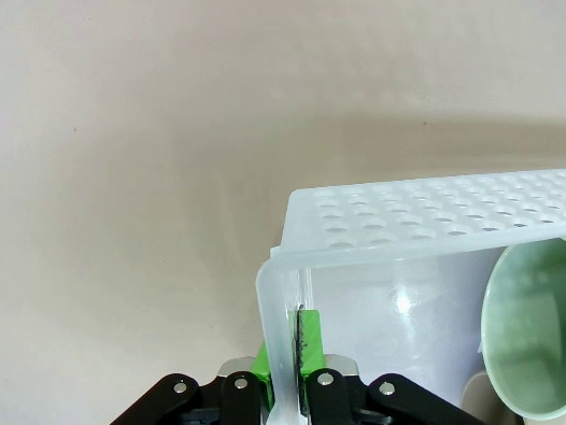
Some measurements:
Q1. Work out how far point (508, 112) is from the camera's viewpoint. In m, please.
A1. 0.169

Q2. From where this photo was taken, how far away is the basket at (452, 198)? In m, please.
A2. 0.131

Q3. what is distance between point (508, 112) and the basket at (452, 198)
In m, please.
A3. 0.079

Q4. How far from the camera would you say point (292, 60) is? In m, please.
A4. 0.171

Q5. Depth reading at point (312, 152)? In m, please.
A5. 0.187

